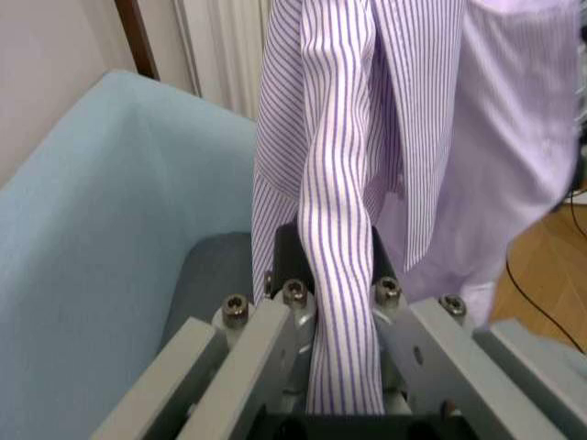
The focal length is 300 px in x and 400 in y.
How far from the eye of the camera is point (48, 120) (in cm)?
55.5

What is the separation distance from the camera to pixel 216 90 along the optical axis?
121.3cm

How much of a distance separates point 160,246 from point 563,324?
1.41m

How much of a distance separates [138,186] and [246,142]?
249mm

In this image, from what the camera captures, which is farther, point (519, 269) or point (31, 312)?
point (519, 269)

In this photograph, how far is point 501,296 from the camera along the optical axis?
1.15m

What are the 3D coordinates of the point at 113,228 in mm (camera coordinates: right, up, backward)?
(-349, -8, -581)

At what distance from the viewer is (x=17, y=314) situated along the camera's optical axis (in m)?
0.41

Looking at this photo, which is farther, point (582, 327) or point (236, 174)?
point (582, 327)

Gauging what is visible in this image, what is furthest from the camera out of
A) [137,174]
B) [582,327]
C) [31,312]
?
[582,327]

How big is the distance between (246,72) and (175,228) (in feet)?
2.01

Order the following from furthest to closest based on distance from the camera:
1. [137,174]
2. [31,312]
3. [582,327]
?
1. [582,327]
2. [137,174]
3. [31,312]

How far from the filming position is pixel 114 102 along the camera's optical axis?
2.031ft

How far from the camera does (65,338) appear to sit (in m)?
0.48

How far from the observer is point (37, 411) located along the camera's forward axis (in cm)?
43.5

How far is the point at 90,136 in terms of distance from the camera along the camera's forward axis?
561 millimetres

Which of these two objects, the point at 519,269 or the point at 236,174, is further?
the point at 519,269

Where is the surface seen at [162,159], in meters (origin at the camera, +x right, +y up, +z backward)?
(-0.304, 0.115, -0.704)

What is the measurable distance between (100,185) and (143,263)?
0.17m

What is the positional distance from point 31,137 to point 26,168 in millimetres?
60

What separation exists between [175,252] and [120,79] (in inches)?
13.41

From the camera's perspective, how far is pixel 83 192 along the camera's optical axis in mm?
521

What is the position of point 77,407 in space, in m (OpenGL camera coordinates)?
(-0.362, -0.234, -0.500)
